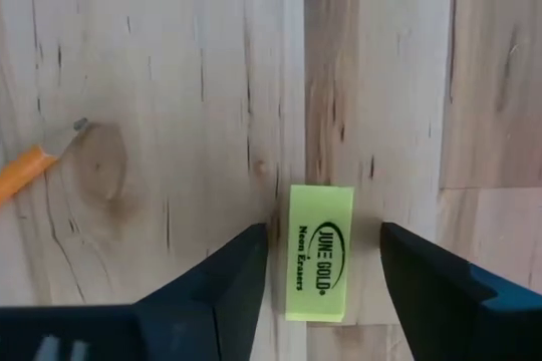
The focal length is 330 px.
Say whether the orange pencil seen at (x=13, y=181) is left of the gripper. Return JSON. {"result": true}
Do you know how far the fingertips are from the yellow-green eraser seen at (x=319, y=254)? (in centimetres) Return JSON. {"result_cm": 1.3}
